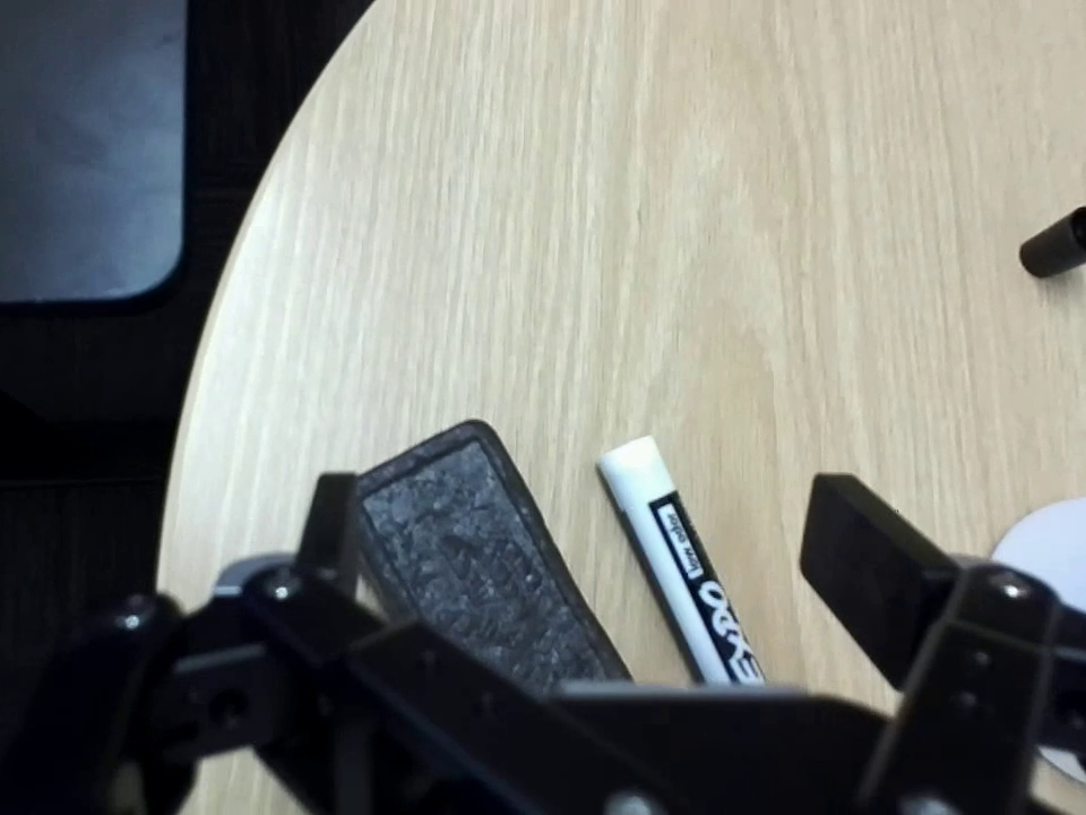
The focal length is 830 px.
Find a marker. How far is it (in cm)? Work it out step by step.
Position in the image: (635, 471)
Edges: (651, 583), (707, 558)
Span in the image = sqrt((707 - 651)^2 + (583 - 558)^2) = 61 px
True span: about 1.8 cm
Distance = focal length * true span / span in the image = 830 * 1.8 / 61 = 24.5 cm
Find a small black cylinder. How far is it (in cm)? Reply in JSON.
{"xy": [1082, 236], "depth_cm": 27.6}
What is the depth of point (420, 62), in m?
0.294
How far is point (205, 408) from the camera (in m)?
0.257
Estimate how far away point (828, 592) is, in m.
0.150
